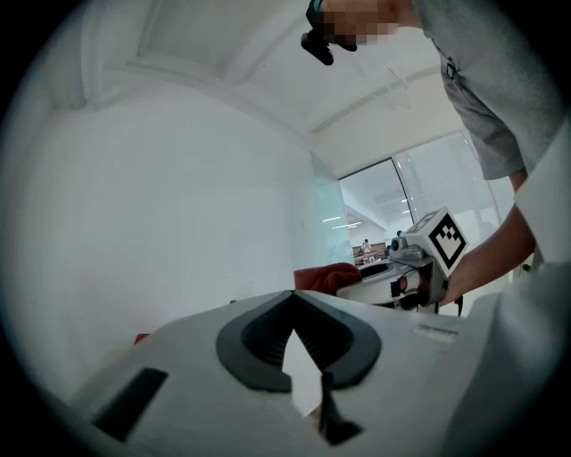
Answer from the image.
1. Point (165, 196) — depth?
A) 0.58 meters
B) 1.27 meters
A) 0.58 meters
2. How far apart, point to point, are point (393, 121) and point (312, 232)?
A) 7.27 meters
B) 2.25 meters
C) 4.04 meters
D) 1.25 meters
B) 2.25 meters
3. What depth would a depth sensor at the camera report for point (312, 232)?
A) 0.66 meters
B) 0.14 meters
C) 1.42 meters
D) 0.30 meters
C) 1.42 meters
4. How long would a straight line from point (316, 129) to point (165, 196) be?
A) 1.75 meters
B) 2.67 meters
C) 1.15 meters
B) 2.67 meters
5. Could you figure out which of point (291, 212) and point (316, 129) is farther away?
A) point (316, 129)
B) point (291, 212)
A) point (316, 129)
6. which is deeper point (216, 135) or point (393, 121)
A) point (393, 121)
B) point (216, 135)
A) point (393, 121)
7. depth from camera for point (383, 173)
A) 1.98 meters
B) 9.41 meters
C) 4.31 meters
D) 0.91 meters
A) 1.98 meters
